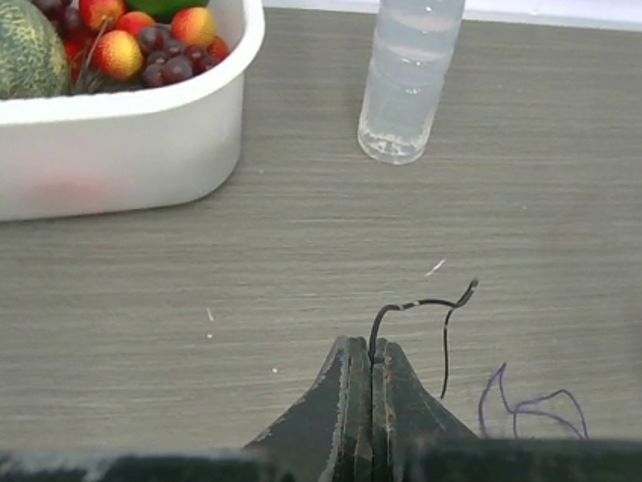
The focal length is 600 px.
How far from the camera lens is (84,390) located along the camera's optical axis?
42.1 cm

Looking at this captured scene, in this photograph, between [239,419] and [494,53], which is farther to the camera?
[494,53]

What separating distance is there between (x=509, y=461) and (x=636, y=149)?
0.640 m

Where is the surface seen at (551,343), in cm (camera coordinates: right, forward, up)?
(18.5, 45.7, -8.2)

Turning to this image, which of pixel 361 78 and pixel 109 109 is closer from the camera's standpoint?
pixel 109 109

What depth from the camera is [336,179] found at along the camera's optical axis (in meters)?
0.536

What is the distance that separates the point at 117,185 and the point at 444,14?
0.270m

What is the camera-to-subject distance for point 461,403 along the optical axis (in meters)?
0.427

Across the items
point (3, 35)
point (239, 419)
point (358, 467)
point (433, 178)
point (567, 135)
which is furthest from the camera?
point (567, 135)

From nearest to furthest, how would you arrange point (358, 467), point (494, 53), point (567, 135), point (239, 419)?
point (358, 467) → point (239, 419) → point (567, 135) → point (494, 53)

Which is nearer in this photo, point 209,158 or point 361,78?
point 209,158

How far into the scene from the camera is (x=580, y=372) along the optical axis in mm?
444

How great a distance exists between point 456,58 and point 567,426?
0.399m

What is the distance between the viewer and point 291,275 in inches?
18.87

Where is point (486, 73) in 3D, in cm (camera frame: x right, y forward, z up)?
(17.6, 62.7, 17.7)

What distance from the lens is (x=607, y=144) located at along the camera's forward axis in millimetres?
583

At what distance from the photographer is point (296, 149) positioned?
0.552m

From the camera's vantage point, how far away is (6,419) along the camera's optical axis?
1.337 ft

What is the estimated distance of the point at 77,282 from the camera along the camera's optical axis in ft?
1.530

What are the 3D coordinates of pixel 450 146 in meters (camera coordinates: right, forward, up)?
(0.124, 0.567, 0.090)

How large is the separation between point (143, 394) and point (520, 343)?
0.934ft

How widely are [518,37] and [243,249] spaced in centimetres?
40.9

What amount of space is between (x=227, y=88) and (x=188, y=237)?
135 millimetres
